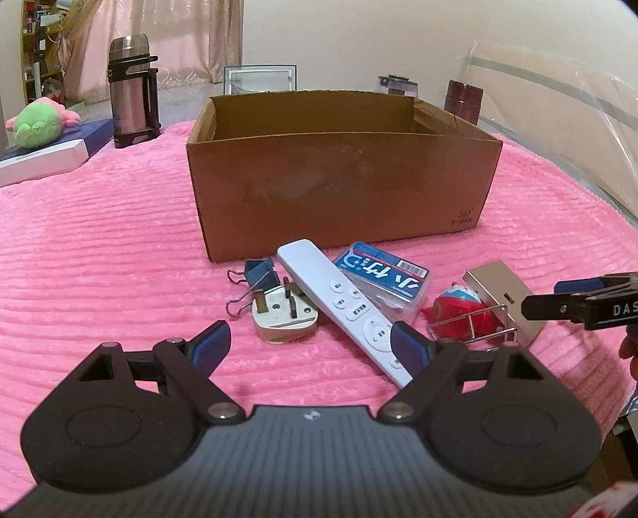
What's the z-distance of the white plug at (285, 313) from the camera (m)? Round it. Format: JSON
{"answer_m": 0.22}
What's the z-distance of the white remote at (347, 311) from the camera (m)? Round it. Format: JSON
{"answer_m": 0.21}
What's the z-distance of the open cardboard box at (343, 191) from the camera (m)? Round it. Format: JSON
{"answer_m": 0.27}
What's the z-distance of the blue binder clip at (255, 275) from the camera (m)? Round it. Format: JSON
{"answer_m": 0.24}
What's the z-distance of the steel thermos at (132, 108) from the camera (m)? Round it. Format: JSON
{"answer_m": 0.56}
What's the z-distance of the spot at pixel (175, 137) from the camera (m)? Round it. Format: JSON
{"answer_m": 0.61}
